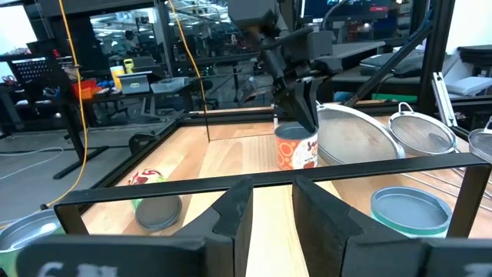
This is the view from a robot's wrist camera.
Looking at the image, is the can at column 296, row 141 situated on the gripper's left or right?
Right
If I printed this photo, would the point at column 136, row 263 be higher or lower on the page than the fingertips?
Lower
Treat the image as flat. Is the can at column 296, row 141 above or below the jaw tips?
Above
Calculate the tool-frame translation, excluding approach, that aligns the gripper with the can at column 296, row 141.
Right 6.3 cm / down 7.6 cm
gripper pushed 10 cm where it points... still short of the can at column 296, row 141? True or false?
True
